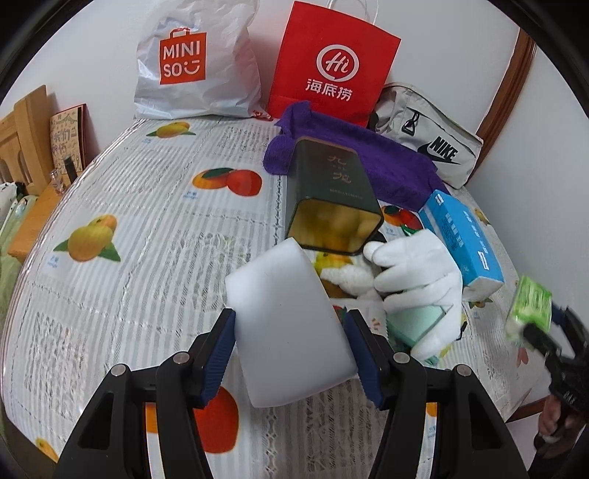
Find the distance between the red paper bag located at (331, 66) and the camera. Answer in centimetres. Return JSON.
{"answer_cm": 32.2}

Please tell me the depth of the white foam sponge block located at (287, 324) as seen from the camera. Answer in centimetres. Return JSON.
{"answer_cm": 10.3}

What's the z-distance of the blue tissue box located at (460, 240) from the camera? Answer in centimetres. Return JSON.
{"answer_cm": 22.7}

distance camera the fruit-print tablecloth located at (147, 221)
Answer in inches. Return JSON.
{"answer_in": 7.5}

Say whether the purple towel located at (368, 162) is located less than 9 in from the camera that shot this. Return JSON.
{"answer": false}

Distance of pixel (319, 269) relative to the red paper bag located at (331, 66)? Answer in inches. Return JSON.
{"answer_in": 15.9}

